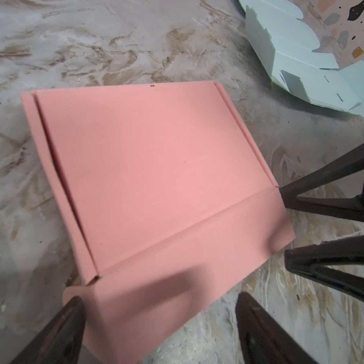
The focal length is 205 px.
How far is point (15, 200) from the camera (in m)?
0.129
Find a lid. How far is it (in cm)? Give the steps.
Location: (149, 170)
Edges: (141, 84), (189, 318)
Size in pixels = sqrt((189 - 141)^2 + (318 - 84)^2) = 239 px
Physical size ≈ 14.2 cm
Depth = focal length * physical size / size in pixels = 205 * 14.2 / 239 = 12.2 cm
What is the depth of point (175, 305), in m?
0.106
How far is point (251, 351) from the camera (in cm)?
8.0
